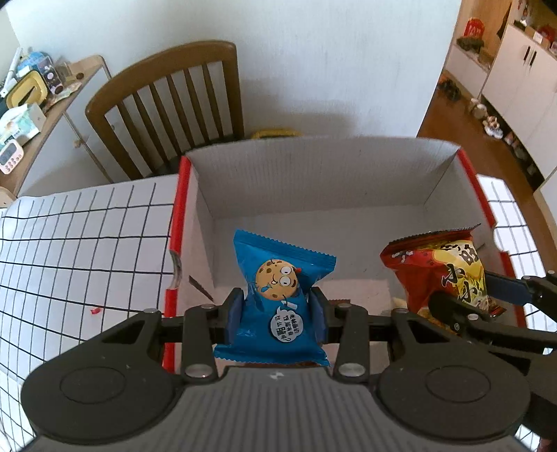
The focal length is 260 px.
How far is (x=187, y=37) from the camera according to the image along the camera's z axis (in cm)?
64.6

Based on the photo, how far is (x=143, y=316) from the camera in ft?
0.277

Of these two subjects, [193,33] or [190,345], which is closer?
[190,345]

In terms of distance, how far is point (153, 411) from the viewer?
0.041 meters

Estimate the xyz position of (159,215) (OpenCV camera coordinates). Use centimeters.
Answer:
(-15.1, -2.1, 31.7)

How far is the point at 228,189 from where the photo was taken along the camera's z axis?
0.262 metres

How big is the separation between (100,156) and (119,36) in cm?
43.4

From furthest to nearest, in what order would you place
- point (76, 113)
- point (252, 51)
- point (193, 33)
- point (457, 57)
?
point (457, 57)
point (252, 51)
point (193, 33)
point (76, 113)

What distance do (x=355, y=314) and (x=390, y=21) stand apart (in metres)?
0.981

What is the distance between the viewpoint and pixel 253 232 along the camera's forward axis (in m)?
0.299

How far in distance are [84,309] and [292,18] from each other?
2.998 feet

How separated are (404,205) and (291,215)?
0.148m

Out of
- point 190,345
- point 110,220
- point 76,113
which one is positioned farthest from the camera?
point 76,113

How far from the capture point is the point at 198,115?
2.488 feet

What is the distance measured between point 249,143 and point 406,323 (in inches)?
7.38

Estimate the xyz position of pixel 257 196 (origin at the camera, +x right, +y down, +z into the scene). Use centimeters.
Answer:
(-1.9, -3.7, 27.7)

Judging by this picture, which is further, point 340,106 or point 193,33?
point 340,106

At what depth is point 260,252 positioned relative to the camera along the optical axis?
0.155 metres

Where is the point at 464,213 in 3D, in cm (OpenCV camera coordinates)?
(19.9, -1.8, 22.1)

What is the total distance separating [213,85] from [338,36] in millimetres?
458

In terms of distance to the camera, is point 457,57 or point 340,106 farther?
point 457,57

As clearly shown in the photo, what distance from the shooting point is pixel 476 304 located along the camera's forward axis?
0.131 meters

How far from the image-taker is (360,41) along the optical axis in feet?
2.286
